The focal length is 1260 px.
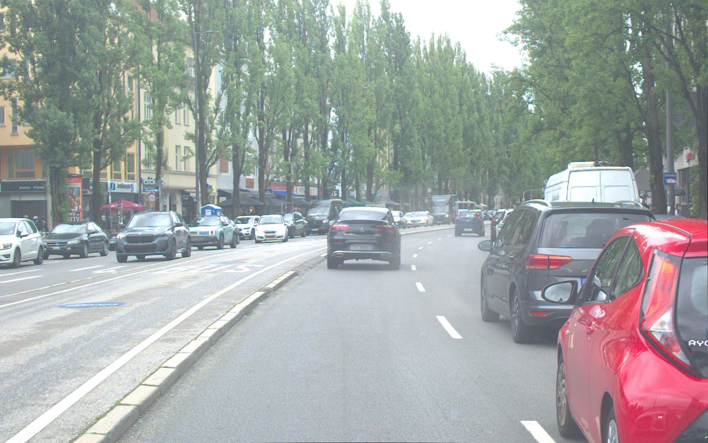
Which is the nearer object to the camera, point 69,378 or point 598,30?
point 69,378

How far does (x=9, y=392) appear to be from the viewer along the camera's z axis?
959cm

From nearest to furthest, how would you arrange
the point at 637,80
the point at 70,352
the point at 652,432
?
the point at 652,432, the point at 70,352, the point at 637,80

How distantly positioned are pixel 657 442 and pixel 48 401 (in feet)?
16.7

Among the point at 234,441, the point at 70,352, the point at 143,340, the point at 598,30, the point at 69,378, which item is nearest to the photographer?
the point at 234,441

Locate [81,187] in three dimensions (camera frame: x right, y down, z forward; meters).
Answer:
(-14.59, -1.60, 68.16)

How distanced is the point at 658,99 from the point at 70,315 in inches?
1286

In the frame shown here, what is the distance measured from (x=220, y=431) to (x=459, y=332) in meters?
7.54

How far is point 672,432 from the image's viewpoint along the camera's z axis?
5430mm

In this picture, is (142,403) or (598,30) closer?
(142,403)

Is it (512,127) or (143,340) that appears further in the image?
(512,127)

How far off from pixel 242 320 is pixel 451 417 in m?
7.10

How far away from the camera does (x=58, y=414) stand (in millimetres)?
8514

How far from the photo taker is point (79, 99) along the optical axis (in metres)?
69.5

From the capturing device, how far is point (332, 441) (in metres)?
8.15

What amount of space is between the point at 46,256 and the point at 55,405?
107 ft

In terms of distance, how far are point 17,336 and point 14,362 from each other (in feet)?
8.31

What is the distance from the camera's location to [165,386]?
1011 cm

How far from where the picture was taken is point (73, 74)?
226 ft

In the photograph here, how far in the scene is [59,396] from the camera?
9.37 meters

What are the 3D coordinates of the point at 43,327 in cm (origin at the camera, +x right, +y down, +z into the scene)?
(-367, 131, 1504)

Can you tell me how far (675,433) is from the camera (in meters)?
5.44

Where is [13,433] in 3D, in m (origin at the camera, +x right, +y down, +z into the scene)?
(-2.12, 1.34, 7.92)
